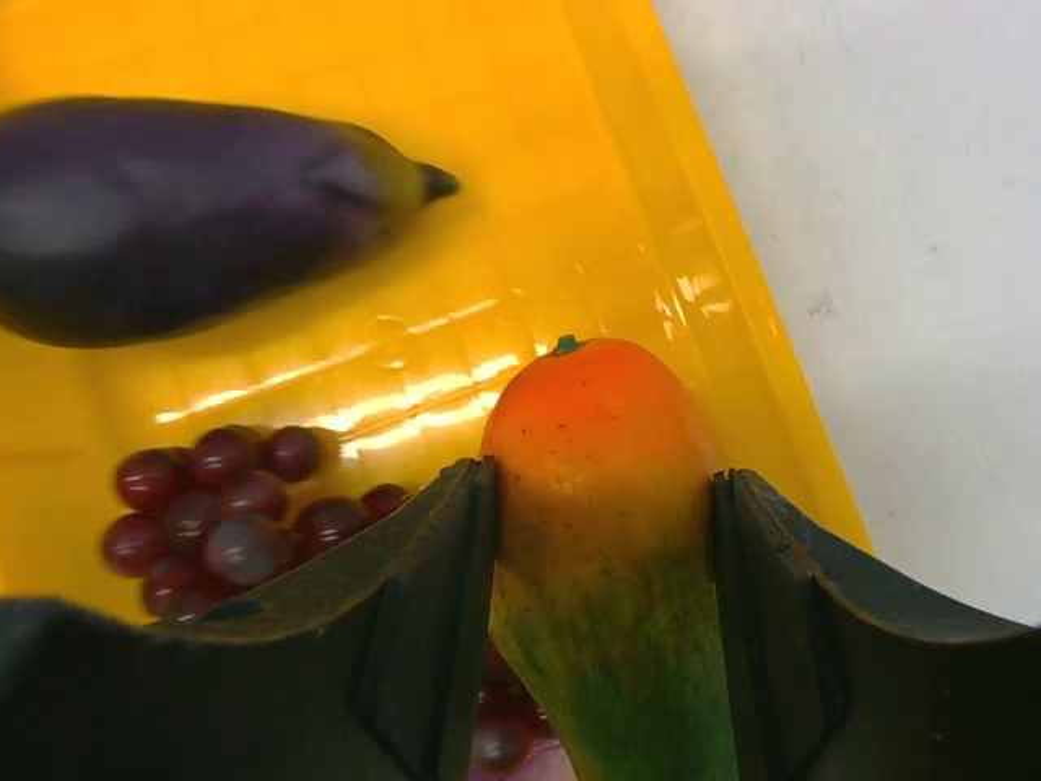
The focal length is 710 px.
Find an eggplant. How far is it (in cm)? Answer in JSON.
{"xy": [139, 212], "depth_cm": 20.1}
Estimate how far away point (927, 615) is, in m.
0.07
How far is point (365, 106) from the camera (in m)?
0.27
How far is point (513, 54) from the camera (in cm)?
27.9
